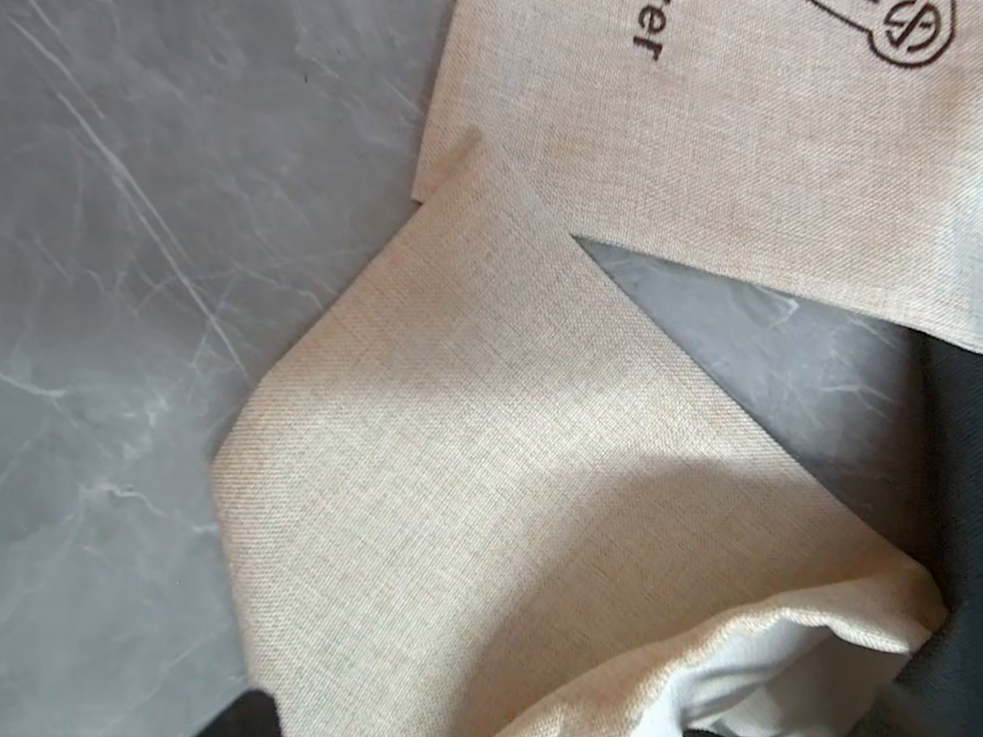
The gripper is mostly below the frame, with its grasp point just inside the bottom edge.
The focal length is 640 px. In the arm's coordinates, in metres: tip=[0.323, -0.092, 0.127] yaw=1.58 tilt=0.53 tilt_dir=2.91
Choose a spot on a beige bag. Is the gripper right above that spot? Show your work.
Beige bag: at (835, 32)
Spot straight below the gripper: (530, 554)
Gap right in the picture ≈ 0.103 m
Gap up in the picture ≈ 0.160 m
Picture right, in the arm's axes = (cos(yaw), sin(yaw)) = (cos(1.58), sin(1.58)) = (-0.009, 1.000)
Picture up, in the arm's axes = (-sin(yaw), cos(yaw)) = (-1.000, -0.009)
Move = gap right × picture right + gap up × picture up = 0.103 × (-0.009, 1.000) + 0.160 × (-1.000, -0.009) = (-0.161, 0.102) m
Target = tip + move = (0.323, -0.092) + (-0.161, 0.102) = (0.162, 0.010) m
Length of the move = √((-0.161)² + 0.102²) = 0.191 m
Lined up (within 0.02 m)? 0.191 ≥ 0.02, so no
